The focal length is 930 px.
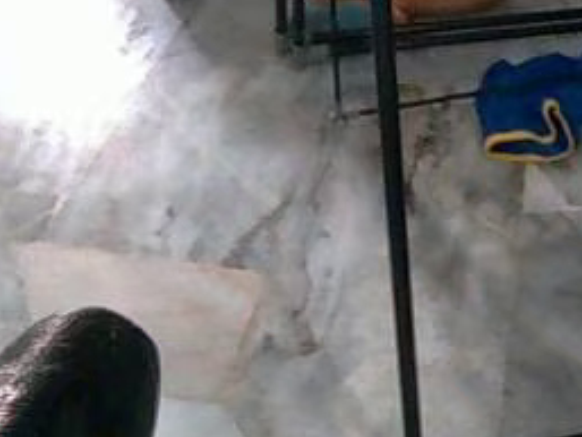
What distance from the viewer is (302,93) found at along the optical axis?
138.4 centimetres

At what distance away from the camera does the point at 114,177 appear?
126.5 centimetres

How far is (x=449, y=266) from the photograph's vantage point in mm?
1109

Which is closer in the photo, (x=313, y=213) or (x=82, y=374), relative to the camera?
(x=82, y=374)

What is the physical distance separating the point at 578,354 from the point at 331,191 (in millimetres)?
394

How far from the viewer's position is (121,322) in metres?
0.10

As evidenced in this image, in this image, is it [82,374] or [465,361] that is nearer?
[82,374]

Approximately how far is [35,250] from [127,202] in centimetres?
13.2

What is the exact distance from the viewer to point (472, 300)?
106.6 centimetres

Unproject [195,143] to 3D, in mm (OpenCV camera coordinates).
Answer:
(-129, -100, 1311)

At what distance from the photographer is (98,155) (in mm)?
1299

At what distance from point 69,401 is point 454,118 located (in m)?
1.28

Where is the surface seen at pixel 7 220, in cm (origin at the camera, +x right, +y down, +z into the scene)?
(-35.5, 0.6, 120.9)

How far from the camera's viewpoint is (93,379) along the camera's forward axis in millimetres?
86

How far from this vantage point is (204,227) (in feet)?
3.89

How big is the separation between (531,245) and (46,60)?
799 millimetres

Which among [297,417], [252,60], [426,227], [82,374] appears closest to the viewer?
[82,374]

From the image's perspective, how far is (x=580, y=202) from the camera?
1178mm

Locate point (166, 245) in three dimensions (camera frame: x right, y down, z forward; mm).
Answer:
(-152, 36, 1164)

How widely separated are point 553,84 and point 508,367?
48.5cm

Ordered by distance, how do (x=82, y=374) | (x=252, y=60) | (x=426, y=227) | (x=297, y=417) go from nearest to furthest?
1. (x=82, y=374)
2. (x=297, y=417)
3. (x=426, y=227)
4. (x=252, y=60)

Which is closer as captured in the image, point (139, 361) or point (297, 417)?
point (139, 361)

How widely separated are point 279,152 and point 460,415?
0.49 meters
